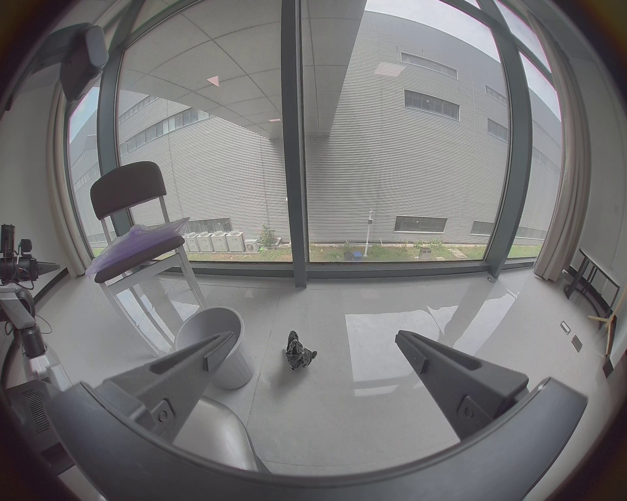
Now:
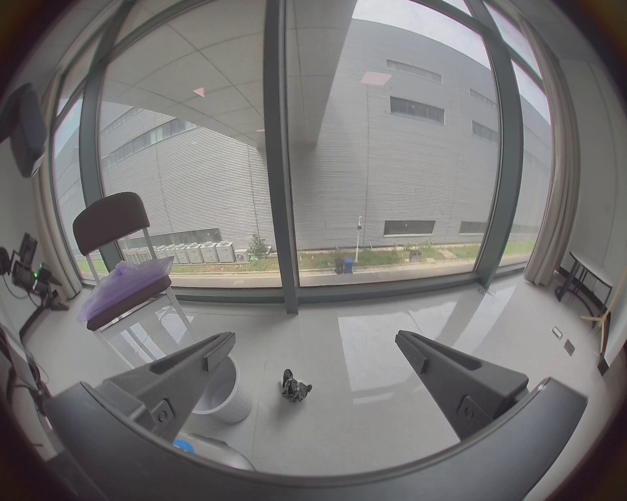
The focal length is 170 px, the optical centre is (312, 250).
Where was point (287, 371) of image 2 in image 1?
[293, 333]
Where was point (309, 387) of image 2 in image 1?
[313, 353]
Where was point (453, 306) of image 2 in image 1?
[463, 293]
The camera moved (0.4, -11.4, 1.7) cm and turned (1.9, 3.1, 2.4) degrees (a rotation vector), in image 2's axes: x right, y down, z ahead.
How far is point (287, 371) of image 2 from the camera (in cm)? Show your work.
In image 1: (293, 333)
Lens distortion: too large to triangulate
Estimated depth ≈ 49.3 cm
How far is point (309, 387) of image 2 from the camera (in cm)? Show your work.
In image 1: (313, 353)
Lens distortion: too large to triangulate
Estimated depth ≈ 50.2 cm
